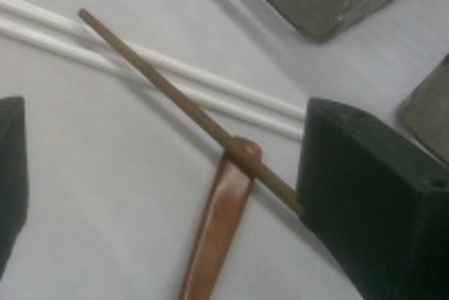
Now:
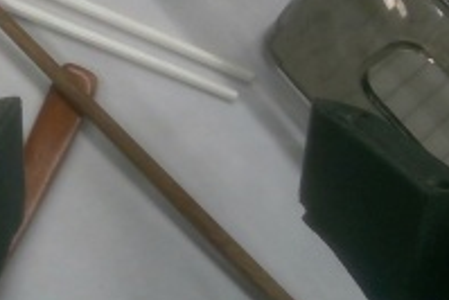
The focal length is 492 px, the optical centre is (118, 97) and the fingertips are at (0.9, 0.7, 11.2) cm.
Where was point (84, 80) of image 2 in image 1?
[250, 148]
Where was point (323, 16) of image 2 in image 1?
out of view
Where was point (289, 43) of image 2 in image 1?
[423, 117]
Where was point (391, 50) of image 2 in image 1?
out of view
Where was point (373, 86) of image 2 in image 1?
out of view
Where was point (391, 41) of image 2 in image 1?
out of view
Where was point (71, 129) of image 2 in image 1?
[243, 191]
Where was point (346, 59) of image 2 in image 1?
out of view
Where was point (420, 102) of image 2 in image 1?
out of view
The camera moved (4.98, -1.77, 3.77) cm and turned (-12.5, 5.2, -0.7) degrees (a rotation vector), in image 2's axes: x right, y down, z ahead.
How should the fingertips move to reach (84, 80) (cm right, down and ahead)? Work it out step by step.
Same point in image 1: (250, 148)
Lens distortion: small
With the camera's turn undone = (250, 148) rotated by (12.5, -5.2, 0.7) degrees = (203, 42)
Disparity in x = 203 − 84 = 119 px
Pixels from centre = 203 − 118 = 85 px
Depth = (focal length × move right − pixels from centre × move ahead) / disparity = (492 × 4.98 − 85 × 3.77) / 119 = (2450.16 − 320.45) / 119 = 2129.71 / 119 = 17.9 cm
Right of the camera = (x − centre x) × depth / focal length = (84 − 118) × 17.9 / 492 = -1.2 cm
Down from the camera = (y − centre y) × depth / focal length = (80 − 97) × 17.9 / 492 = -0.6 cm
Offset = (right, down, depth) − fingertips = (-1.2, -0.6, 17.9) − (0.9, 0.7, 11.2) = (-2.1, -1.3, 6.7) cm
Between the fingers? no
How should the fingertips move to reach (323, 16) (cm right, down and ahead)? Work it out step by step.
Same point in image 1: out of view, so can't triangulate
Depth ≈ 15.9 cm
Right of the camera = (x − centre x) × depth / focal length = (323 − 118) × 15.9 / 492 = 6.6 cm
Down from the camera = (y − centre y) × depth / focal length = (16 − 97) × 15.9 / 492 = -2.6 cm
Offset = (right, down, depth) − fingertips = (6.6, -2.6, 15.9) − (0.9, 0.7, 11.2) = (5.7, -3.3, 4.7) cm
Between the fingers? no
